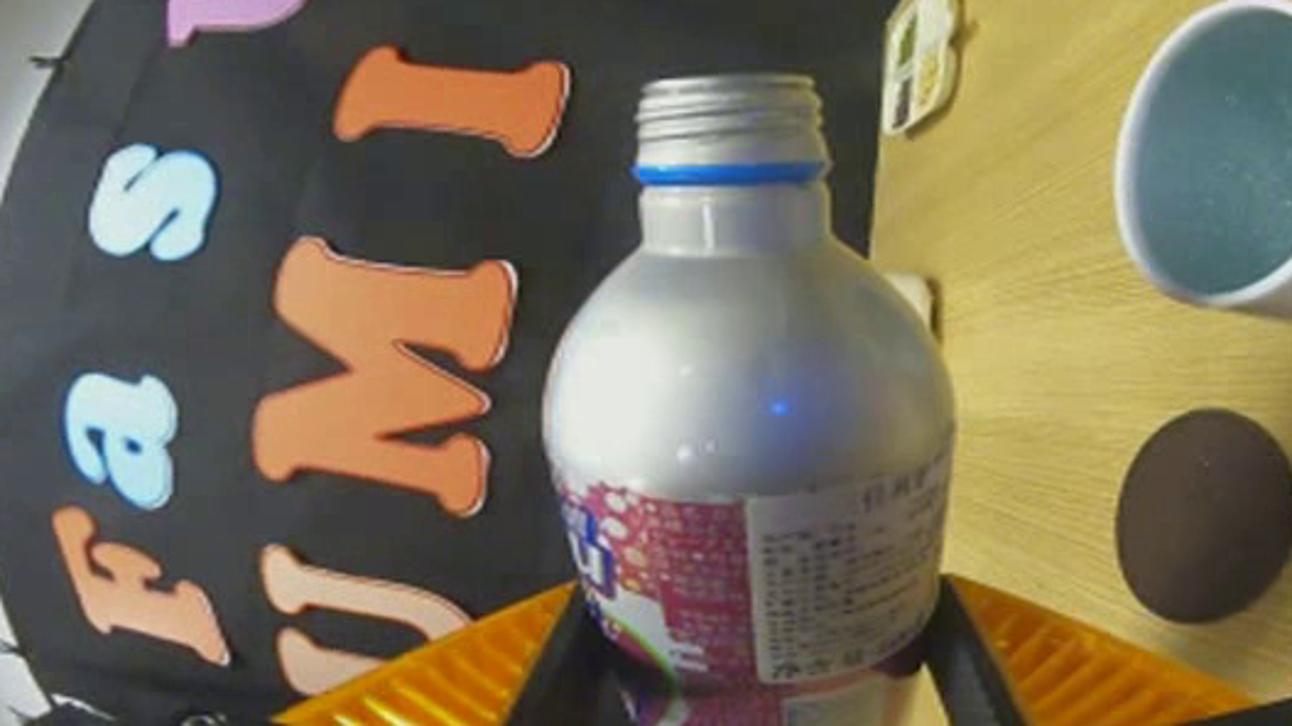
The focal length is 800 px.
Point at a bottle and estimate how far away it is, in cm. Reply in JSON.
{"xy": [746, 386], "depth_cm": 9.8}
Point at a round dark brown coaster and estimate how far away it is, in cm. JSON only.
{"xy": [1202, 528], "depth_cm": 17.2}
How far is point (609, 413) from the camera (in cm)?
10.3
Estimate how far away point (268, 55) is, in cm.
67.4
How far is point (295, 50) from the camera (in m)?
0.672
